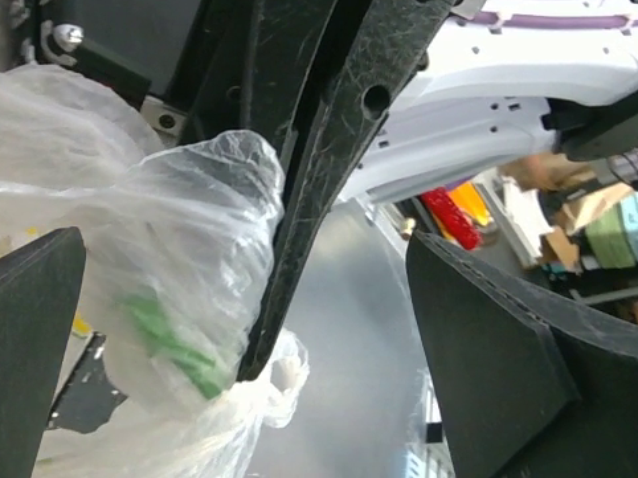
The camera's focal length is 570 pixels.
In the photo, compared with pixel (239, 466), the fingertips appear higher.
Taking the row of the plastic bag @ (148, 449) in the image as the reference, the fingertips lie above it.
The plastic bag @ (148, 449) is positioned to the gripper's left.
